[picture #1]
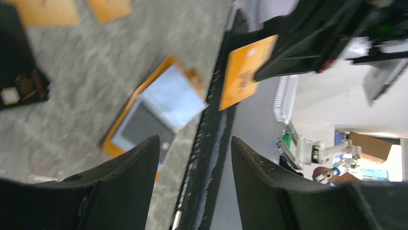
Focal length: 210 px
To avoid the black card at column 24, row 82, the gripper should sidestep right.
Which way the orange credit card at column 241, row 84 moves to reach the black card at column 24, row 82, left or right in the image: left.
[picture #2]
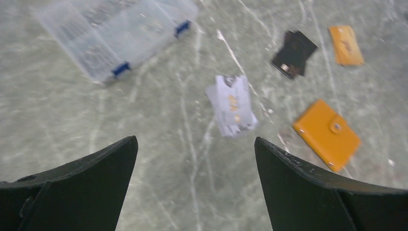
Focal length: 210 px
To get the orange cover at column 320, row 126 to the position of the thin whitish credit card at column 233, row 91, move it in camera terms 15cm left, 6cm up and 0cm back.
